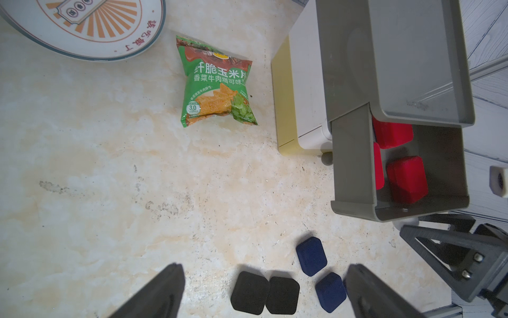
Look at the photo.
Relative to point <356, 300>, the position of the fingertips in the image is higher.
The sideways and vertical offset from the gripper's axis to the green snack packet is 0.069 meters to the left and 0.089 meters up.
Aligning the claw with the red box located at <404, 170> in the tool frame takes 0.202 meters to the right and 0.026 meters down.
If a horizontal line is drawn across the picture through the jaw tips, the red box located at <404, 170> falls above it.
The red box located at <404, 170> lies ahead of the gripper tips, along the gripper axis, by 0.158 meters.
